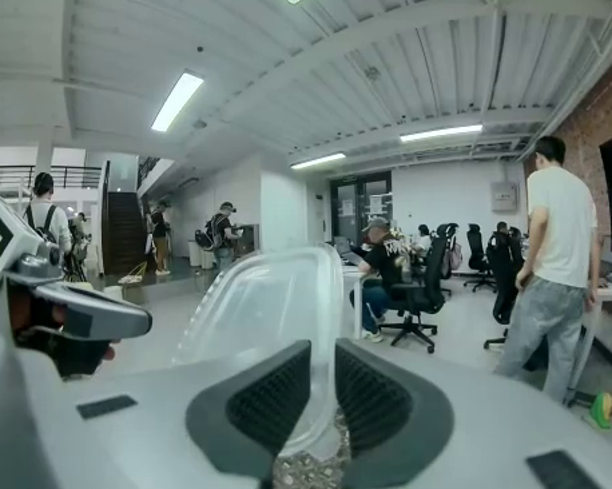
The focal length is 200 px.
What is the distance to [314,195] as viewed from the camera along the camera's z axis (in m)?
5.25

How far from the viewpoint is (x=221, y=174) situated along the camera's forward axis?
4.81 metres

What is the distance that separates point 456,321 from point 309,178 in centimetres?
439.3

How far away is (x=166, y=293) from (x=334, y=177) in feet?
15.72

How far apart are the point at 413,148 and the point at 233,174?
4.01 metres

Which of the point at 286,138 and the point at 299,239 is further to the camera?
the point at 299,239

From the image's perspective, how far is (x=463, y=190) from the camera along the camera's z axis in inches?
145.76

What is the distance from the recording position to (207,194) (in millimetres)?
5240

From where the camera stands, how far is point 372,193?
5.19 metres

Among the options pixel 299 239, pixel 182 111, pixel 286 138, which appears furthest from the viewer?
pixel 299 239

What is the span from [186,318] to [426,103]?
4612mm

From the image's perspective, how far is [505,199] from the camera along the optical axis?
3.10m

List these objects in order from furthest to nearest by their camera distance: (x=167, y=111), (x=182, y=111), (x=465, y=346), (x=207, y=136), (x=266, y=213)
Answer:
(x=266, y=213) → (x=207, y=136) → (x=182, y=111) → (x=167, y=111) → (x=465, y=346)

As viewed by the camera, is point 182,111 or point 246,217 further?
point 246,217

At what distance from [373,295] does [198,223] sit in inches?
215.91

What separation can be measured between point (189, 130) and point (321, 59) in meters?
2.59

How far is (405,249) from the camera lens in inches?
70.21

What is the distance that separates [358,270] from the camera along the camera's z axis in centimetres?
176.6

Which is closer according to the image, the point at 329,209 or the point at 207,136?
the point at 207,136

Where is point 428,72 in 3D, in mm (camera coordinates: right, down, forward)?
(1377, -1994, 1646)

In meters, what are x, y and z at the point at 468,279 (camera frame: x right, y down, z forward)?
(3.437, 0.776, 3.508)

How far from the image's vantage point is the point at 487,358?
1.24 meters

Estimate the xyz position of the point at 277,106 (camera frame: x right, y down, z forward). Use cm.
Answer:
(-42.9, -193.7, 249.5)
